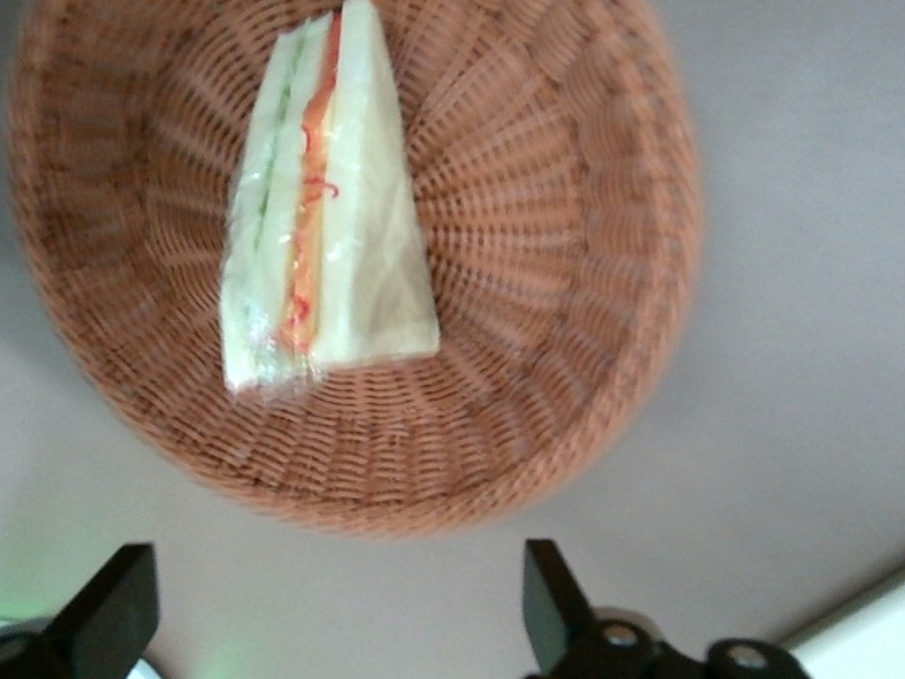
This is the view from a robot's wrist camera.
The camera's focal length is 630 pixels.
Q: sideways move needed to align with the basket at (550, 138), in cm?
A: 6.8 cm right
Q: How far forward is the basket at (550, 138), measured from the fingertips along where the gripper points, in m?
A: about 0.123 m
